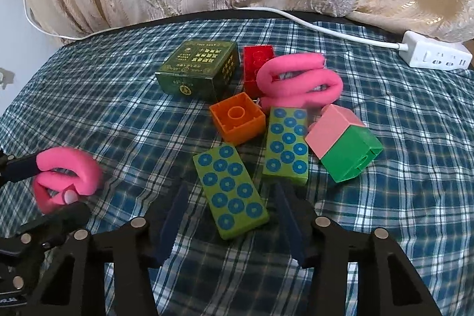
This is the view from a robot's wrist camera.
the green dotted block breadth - 3.0 cm
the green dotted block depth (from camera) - 11.9 cm
